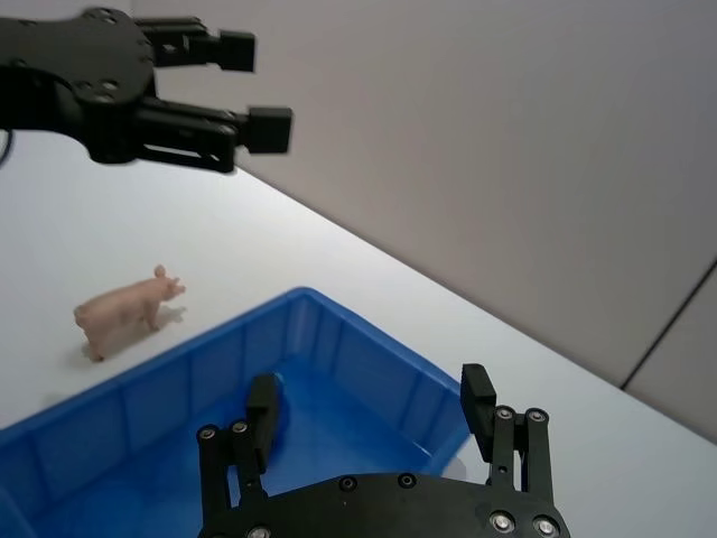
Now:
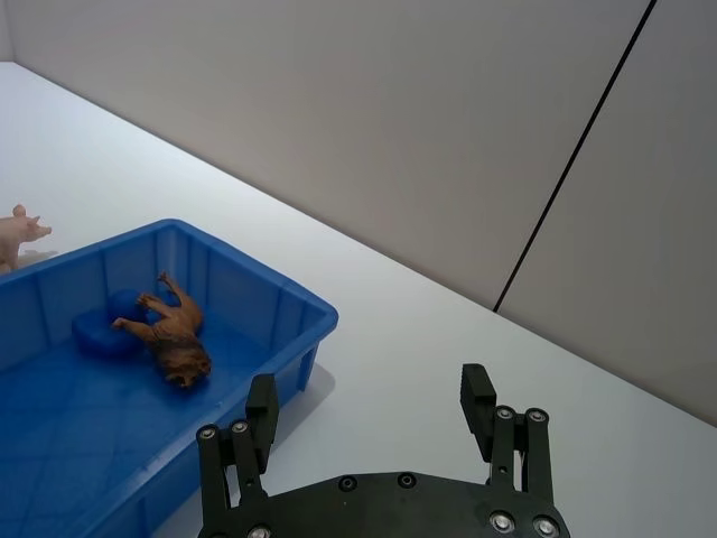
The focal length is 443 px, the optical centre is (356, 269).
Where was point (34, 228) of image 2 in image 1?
[172, 288]
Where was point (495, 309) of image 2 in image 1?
[622, 388]
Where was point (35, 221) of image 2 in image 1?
[174, 282]
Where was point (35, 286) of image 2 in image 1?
[188, 363]
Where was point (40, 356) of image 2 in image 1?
[183, 428]
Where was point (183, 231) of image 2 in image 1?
[315, 301]
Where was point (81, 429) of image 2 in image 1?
hidden
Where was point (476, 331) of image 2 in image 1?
[608, 416]
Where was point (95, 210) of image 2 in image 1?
[216, 263]
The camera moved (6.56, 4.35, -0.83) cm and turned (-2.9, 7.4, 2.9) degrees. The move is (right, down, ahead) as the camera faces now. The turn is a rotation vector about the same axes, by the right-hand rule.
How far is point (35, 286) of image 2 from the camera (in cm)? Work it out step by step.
In image 1: (188, 363)
Lens distortion: small
Corrected for the turn = (188, 363) rotated by (2.9, -7.4, -2.9) degrees = (126, 355)
Shift in x = 126 - 35 = 91 px
Pixels from centre = 126 - 356 = -230 px
Depth = (focal length * move right - pixels from centre * move ahead) / shift = (443 * 6.56 - (-230) * (-0.83)) / 91 = (2906.08 - 190.9) / 91 = 2715.18 / 91 = 29.8 cm
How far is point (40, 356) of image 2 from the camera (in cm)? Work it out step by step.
In image 1: (183, 428)
Lens distortion: small
Corrected for the turn = (183, 428) rotated by (2.9, -7.4, -2.9) degrees = (125, 422)
Shift in x = 125 - 40 = 85 px
Pixels from centre = 125 - 356 = -231 px
Depth = (focal length * move right - pixels from centre * move ahead) / shift = (443 * 6.56 - (-231) * (-0.83)) / 85 = (2906.08 - 191.73) / 85 = 2714.35 / 85 = 31.9 cm
